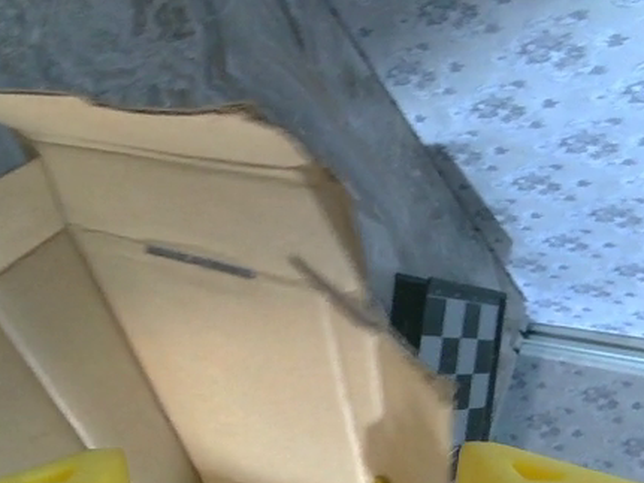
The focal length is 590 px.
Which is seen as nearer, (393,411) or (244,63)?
(393,411)

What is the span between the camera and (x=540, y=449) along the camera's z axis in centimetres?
85.8

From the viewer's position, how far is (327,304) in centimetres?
23.2

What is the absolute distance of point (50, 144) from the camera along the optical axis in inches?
9.70

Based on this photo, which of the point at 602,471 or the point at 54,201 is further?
the point at 602,471

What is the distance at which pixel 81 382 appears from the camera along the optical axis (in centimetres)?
31.3

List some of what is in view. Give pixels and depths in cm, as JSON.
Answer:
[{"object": "paper box", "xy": [245, 329], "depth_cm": 27.3}]

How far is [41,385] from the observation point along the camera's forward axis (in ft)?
0.960

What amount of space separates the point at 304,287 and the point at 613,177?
455mm

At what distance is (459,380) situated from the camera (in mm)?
653

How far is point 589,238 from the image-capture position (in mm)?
682

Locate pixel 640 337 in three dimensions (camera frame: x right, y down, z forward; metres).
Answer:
(0.442, 0.134, 0.841)

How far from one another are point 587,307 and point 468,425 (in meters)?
0.275

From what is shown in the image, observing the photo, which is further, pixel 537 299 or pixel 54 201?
pixel 537 299

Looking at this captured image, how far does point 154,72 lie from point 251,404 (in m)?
0.228

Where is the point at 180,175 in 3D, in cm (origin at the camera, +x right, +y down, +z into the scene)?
(-5.4, -2.5, 22.2)

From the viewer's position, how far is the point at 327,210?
0.658 ft

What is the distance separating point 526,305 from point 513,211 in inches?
9.99
